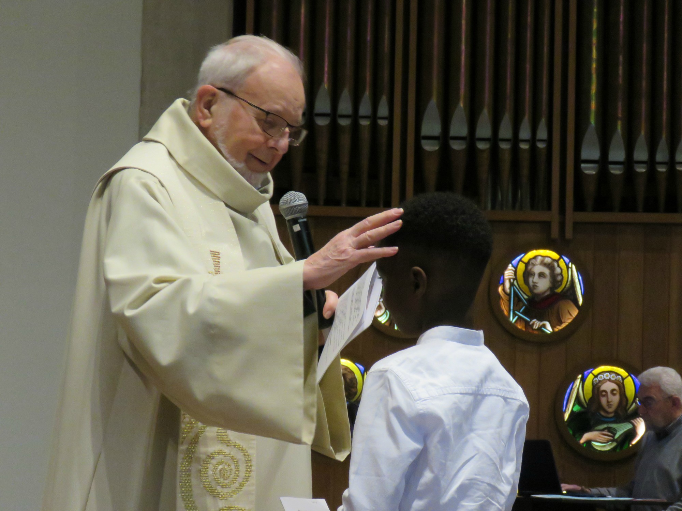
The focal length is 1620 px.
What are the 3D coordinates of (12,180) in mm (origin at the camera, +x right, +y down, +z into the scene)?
(-1544, -355, 7621)

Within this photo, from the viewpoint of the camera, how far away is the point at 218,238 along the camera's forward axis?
13.7 ft

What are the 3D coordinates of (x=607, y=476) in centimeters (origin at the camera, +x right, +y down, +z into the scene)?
(148, 122, 896)

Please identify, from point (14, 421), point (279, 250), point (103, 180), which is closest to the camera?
point (103, 180)

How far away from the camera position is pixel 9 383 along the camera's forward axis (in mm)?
7484

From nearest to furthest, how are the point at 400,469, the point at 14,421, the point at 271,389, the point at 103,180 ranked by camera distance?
the point at 400,469, the point at 271,389, the point at 103,180, the point at 14,421

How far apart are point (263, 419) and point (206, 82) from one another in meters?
1.51

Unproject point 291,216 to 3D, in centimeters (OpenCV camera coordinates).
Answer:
(-12, -10, 404)

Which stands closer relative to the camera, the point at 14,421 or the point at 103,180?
the point at 103,180

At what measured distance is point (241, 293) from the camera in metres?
3.39

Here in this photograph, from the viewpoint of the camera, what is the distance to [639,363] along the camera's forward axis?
903 centimetres

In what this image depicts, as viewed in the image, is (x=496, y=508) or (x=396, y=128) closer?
(x=496, y=508)

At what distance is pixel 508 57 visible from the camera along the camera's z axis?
9.16 m

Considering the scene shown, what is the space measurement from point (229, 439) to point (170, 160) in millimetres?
775

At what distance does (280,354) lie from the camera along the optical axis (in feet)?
11.1

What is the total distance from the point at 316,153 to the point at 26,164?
79.0 inches

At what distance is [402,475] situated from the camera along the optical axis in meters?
2.58

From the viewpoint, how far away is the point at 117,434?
11.9ft

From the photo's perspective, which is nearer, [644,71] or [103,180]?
[103,180]

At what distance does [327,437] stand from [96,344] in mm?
817

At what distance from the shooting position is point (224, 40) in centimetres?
899

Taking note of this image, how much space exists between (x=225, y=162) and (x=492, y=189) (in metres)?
5.23

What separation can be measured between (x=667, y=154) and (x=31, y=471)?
3.93 m
